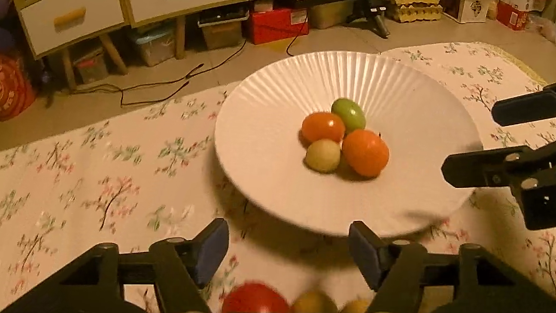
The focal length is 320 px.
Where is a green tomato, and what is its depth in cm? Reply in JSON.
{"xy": [323, 154], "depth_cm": 23.9}
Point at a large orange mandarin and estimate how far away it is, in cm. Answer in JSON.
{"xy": [363, 148], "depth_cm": 22.8}
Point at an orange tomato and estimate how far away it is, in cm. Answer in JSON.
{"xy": [320, 125], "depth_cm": 25.5}
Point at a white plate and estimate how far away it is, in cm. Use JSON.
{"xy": [423, 125], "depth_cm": 26.5}
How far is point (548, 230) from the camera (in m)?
0.194
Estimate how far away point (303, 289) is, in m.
0.189
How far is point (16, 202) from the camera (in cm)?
23.3
